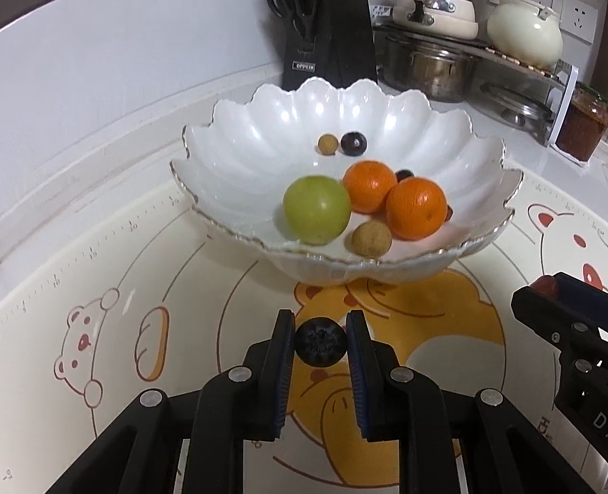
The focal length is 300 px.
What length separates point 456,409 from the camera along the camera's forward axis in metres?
0.063

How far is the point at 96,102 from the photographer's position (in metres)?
0.264

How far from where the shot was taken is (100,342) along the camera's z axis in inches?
6.79

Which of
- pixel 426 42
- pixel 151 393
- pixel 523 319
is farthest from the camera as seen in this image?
pixel 426 42

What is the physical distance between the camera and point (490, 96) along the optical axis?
0.416 meters

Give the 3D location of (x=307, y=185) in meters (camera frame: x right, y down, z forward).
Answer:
(0.002, -0.041, 0.195)

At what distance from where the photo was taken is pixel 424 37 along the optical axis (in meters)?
0.399

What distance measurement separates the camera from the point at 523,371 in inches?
5.84

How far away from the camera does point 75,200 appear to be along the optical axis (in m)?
0.289

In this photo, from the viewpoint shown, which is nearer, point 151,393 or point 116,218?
point 151,393

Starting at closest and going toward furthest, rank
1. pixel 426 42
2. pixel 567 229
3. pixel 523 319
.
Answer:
1. pixel 523 319
2. pixel 567 229
3. pixel 426 42

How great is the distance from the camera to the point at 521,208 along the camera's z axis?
26.3cm

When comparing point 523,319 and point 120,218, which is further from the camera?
point 120,218

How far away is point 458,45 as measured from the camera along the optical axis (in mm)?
373

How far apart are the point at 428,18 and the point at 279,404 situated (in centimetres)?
58.3

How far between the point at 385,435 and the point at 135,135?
1.303 ft

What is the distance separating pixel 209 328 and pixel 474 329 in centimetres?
18.0

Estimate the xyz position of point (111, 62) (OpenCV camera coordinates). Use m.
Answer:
(-0.235, -0.218, 0.248)

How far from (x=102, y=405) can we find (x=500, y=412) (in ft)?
0.694

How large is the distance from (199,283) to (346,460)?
0.155 metres

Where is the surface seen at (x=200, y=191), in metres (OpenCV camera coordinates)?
(-0.073, -0.038, 0.197)

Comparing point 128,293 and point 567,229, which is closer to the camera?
point 128,293

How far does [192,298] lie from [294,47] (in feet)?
1.244
